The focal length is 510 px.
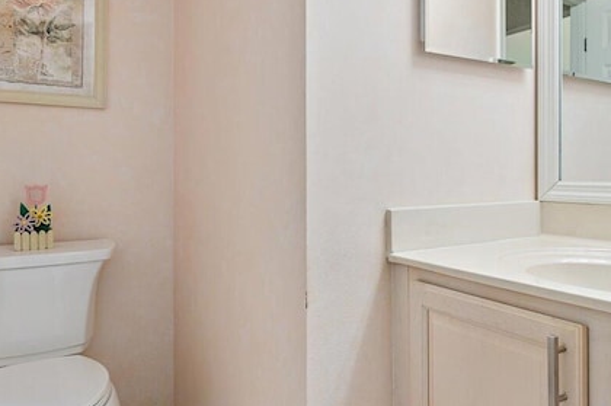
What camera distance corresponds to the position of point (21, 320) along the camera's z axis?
1.56m

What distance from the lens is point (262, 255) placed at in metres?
1.25

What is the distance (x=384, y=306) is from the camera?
1166mm

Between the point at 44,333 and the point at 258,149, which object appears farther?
the point at 44,333

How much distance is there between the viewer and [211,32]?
158cm

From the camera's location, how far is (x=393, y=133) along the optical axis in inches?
46.3

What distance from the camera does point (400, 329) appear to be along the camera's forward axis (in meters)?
1.15

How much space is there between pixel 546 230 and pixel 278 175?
82cm

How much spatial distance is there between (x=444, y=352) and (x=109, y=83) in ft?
4.93

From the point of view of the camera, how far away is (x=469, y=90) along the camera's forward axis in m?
1.30

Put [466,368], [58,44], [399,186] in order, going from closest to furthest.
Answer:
[466,368], [399,186], [58,44]

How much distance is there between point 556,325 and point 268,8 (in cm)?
92

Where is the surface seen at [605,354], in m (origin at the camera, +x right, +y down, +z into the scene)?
(0.46, 0.23, 0.73)

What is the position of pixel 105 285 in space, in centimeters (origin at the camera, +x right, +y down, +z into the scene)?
(-72, 30, 187)

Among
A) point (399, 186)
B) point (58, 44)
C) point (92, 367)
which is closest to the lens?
point (399, 186)

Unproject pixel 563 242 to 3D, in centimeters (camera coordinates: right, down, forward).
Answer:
(69, 10, 130)

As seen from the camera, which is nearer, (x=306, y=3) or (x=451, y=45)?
(x=306, y=3)

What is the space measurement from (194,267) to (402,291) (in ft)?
2.80

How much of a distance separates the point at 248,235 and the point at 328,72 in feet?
1.56

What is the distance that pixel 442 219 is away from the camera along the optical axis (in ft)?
4.02

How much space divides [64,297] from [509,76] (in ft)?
4.85

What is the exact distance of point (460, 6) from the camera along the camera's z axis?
4.19 feet

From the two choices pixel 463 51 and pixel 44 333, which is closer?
pixel 463 51
